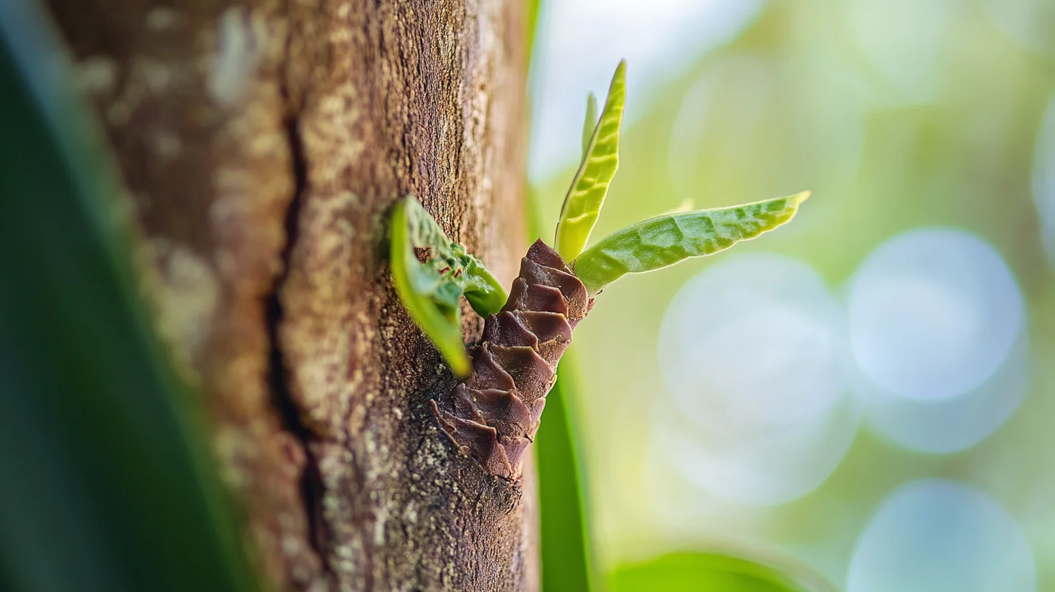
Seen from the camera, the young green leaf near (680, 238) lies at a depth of 6.9 centimeters.
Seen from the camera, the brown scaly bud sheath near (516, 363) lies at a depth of 6.7 centimeters.
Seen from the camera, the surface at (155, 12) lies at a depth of 4.7 centimeters.
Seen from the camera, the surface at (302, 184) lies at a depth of 5.2 centimeters.
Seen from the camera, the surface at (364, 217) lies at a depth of 5.7 centimeters.
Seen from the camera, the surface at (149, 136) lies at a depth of 4.7 centimeters.
